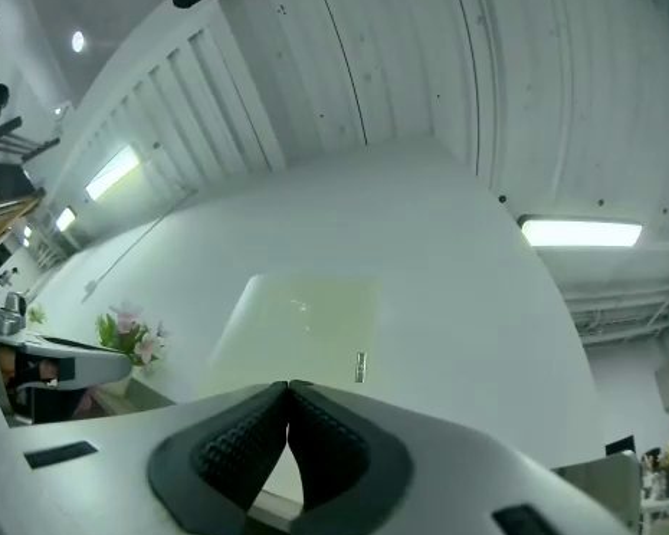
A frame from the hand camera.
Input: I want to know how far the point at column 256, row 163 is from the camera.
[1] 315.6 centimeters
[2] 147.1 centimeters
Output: 2
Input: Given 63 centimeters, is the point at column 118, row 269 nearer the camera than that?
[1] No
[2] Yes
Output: 1
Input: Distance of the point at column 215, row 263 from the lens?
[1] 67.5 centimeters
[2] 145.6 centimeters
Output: 1
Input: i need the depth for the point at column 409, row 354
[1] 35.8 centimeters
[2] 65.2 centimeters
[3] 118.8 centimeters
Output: 1
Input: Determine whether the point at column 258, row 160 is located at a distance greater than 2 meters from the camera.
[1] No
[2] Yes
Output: 1
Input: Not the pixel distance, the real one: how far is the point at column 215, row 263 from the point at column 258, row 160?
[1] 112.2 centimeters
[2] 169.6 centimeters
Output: 1
